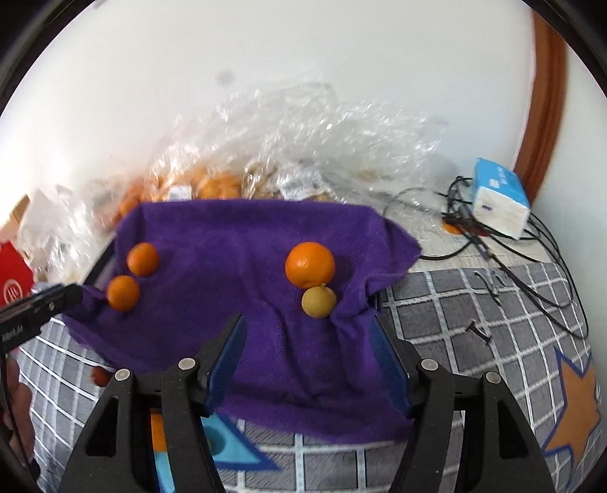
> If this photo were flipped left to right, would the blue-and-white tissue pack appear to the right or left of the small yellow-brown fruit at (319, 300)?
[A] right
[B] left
[B]
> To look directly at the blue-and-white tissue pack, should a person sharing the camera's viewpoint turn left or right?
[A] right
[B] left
[A]
